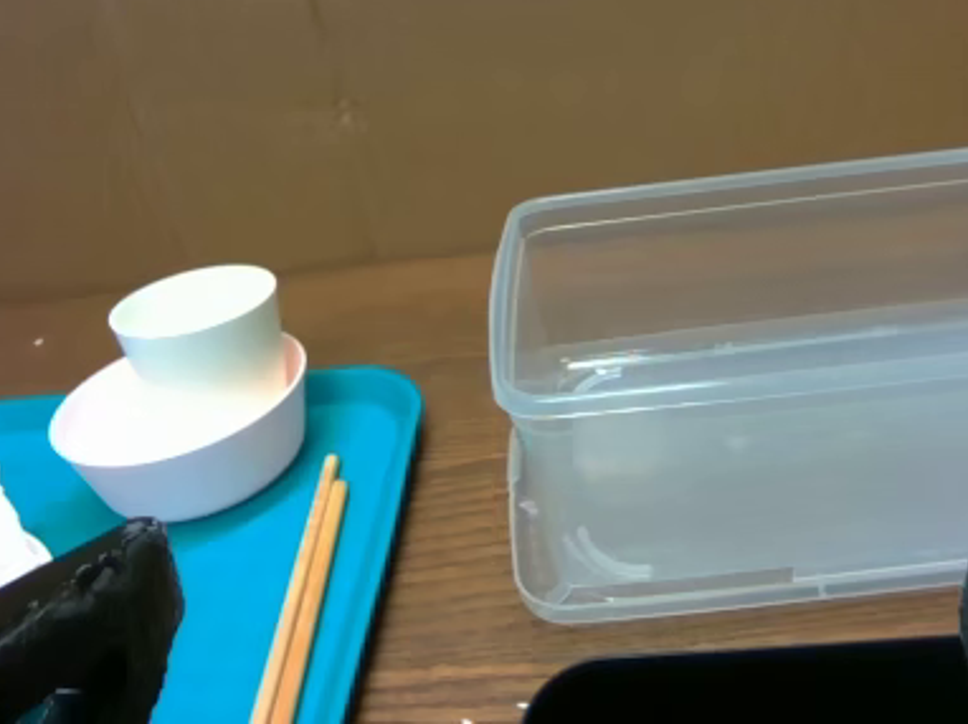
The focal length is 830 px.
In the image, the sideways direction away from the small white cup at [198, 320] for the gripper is right.
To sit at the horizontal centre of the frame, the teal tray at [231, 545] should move right.
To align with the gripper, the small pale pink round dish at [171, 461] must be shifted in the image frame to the right.
